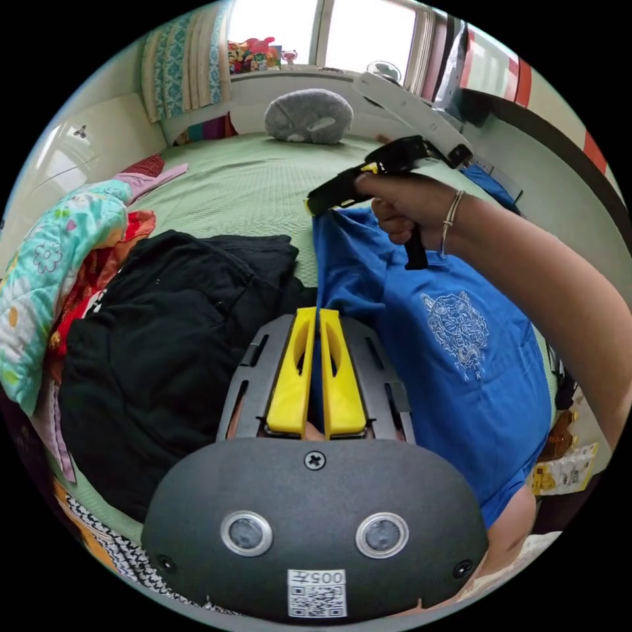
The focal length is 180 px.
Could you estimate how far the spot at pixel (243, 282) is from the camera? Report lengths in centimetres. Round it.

20 cm

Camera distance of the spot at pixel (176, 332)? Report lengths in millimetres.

152 mm

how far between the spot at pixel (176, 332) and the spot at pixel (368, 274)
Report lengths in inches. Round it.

10 in

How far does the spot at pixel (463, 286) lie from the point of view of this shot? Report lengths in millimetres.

300 mm

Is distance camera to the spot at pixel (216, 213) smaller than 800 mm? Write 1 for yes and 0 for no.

1

